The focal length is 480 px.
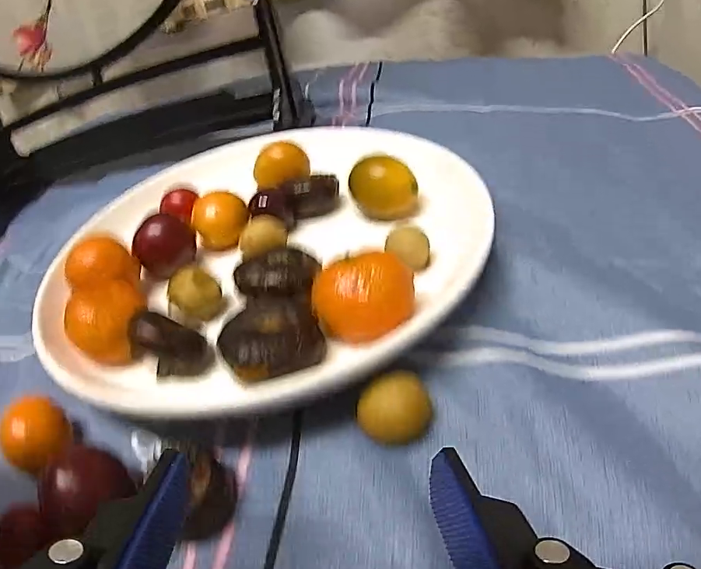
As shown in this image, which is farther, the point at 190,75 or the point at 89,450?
the point at 190,75

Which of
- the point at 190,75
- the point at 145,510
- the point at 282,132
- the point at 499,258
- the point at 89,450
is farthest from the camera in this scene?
the point at 190,75

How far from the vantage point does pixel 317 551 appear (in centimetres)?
14.1

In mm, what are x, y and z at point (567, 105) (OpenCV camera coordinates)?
(211, -177, 408)

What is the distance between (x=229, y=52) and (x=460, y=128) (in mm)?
205

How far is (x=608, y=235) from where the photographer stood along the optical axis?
250mm

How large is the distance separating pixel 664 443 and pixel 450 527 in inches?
4.29

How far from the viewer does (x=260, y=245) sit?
0.25m

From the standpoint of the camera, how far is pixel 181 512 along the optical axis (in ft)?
0.32

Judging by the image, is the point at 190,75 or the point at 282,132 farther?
the point at 190,75

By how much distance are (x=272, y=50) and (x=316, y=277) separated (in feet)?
0.83

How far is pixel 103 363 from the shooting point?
20.2 cm

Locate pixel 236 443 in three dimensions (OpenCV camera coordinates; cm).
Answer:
(-4.6, 6.4, 18.1)

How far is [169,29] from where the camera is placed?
0.86 meters

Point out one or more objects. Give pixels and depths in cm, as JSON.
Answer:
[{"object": "yellow fruit", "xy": [393, 407], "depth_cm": 16.3}]

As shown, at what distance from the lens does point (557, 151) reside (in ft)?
1.10

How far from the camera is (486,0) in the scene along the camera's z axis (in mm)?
875

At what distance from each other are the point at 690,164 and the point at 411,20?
2.642 ft
